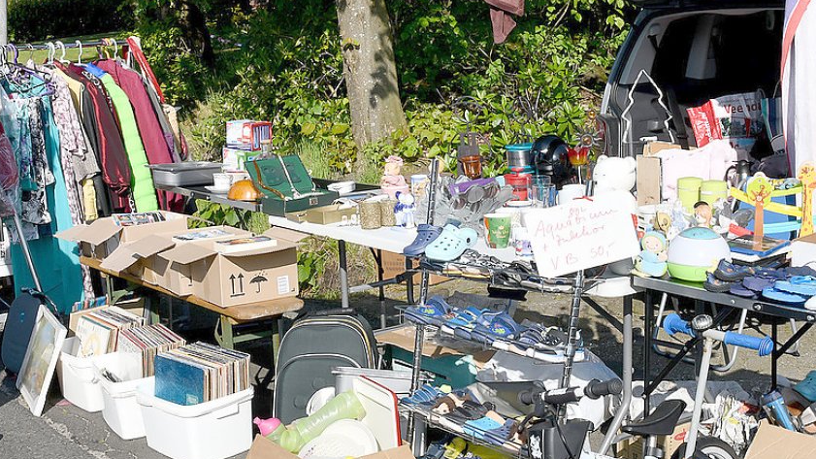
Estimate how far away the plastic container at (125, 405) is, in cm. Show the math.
Edge pixels: (123, 380), (123, 439)
Physical size ≈ 28.6 cm
Size in the image = 439 − 380 = 59 px
Focal length ≈ 1140 px
Distance from the camera = focal length × physical size ÷ size in the image = 1140 × 28.6 ÷ 59 = 552.6 cm
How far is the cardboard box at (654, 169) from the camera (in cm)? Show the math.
Edge pixels: (661, 141), (642, 205)
Physical size ≈ 30.0 cm
Size in the image = √((661 − 642)² + (205 − 141)²) = 67 px
Distance from the camera = focal length × physical size ÷ size in the image = 1140 × 30.0 ÷ 67 = 510.4 cm
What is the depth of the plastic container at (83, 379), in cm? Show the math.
Edge pixels: (76, 338), (81, 409)
Physical size ≈ 37.5 cm
Size in the image = √((81 − 76)² + (409 − 338)²) = 71 px
Distance from the camera = focal length × physical size ÷ size in the image = 1140 × 37.5 ÷ 71 = 602.1 cm
